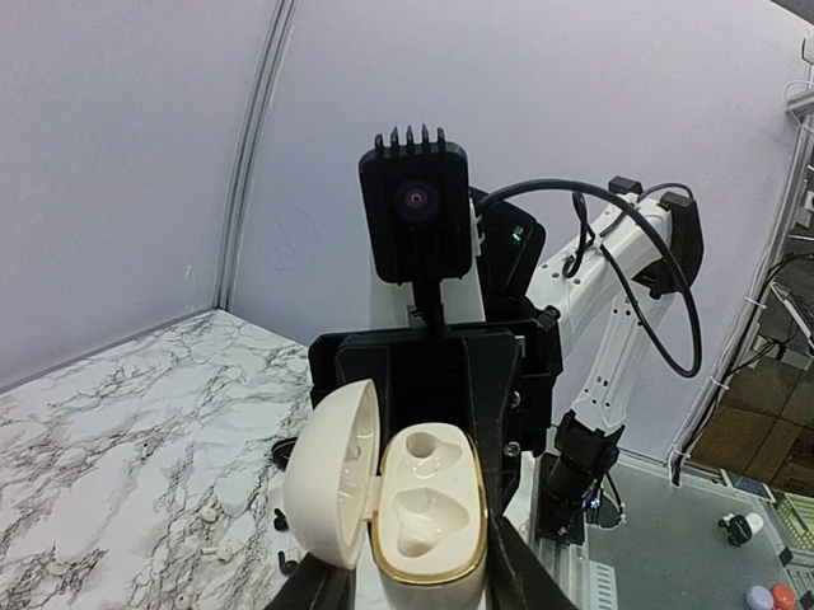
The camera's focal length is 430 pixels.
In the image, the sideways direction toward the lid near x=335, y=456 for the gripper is left.
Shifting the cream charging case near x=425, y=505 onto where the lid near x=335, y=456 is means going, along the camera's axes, 1.7 centimetres left, 1.1 centimetres up and 0.4 centimetres back.
